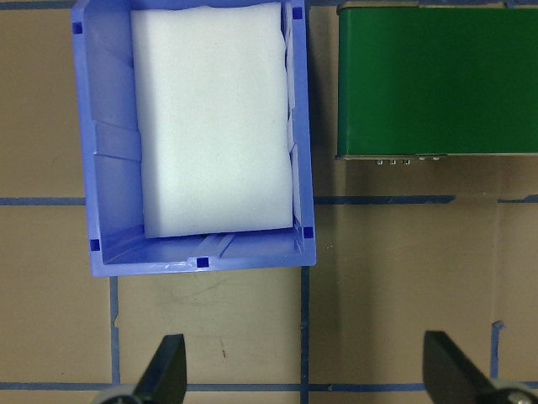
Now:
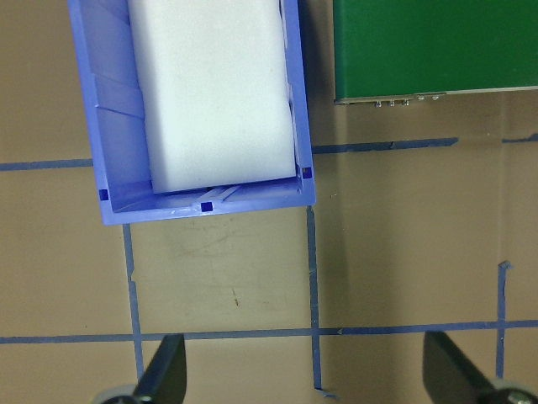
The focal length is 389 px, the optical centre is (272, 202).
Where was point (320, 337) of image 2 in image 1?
[309, 393]
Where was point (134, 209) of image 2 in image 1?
[125, 261]
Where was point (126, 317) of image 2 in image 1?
[106, 365]
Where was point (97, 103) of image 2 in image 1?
[95, 151]
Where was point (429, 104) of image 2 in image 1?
[429, 163]
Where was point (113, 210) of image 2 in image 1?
[104, 261]
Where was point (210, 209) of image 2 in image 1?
[206, 265]
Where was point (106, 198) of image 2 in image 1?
[97, 248]
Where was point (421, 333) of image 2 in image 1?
[413, 393]
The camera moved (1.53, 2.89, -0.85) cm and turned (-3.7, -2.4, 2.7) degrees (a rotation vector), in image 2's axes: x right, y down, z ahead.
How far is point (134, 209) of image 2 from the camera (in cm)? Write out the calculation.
Same point in image 1: (125, 261)
Lens distortion: small
With the camera's turn undone = (125, 261) rotated by (3.7, 2.4, -2.7) degrees = (147, 241)
Parallax in y = 241 − 209 = 32 px
Pixels from centre = 241 − 202 = 39 px
Depth = (focal length × move down − pixels from centre × move ahead) / parallax = (389 × 2.89 − 39 × (-0.85)) / 32 = (1124.21 − (-33.15)) / 32 = 1157.36 / 32 = 36.2 cm
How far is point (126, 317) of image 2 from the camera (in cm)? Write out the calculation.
Same point in image 1: (106, 365)
Lens distortion: small
With the camera's turn undone = (106, 365) rotated by (3.7, 2.4, -2.7) degrees = (136, 341)
Parallax in y = 341 − 317 = 24 px
Pixels from centre = 341 − 202 = 139 px
Depth = (focal length × move down − pixels from centre × move ahead) / parallax = (389 × 2.89 − 139 × (-0.85)) / 24 = (1124.21 − (-118.15)) / 24 = 1242.36 / 24 = 51.8 cm
